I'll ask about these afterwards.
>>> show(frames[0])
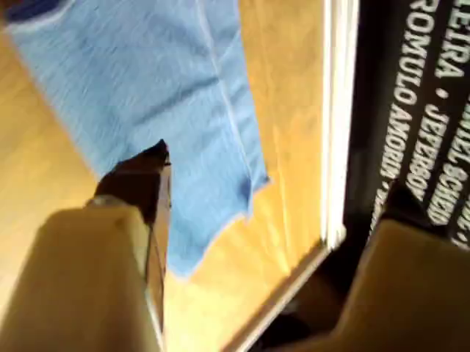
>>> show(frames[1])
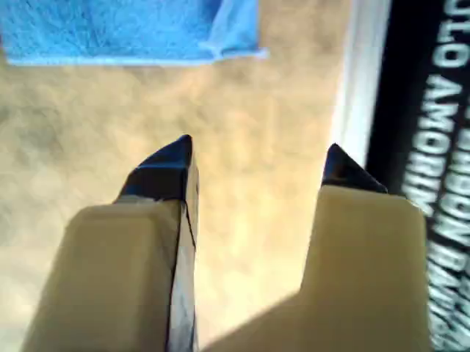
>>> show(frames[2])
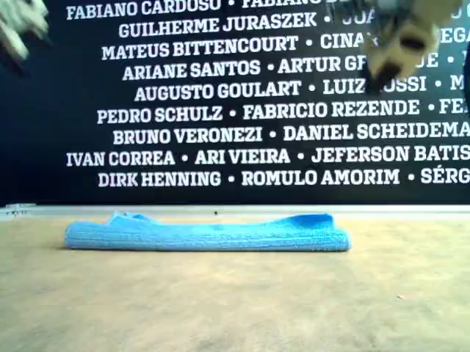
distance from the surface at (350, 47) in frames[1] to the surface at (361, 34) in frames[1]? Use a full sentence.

The surface at (350, 47) in frames[1] and the surface at (361, 34) in frames[1] are 17 mm apart.

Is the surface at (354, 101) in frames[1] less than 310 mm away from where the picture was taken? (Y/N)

N

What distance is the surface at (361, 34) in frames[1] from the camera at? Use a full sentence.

The camera is separated from the surface at (361, 34) in frames[1] by 373 mm.

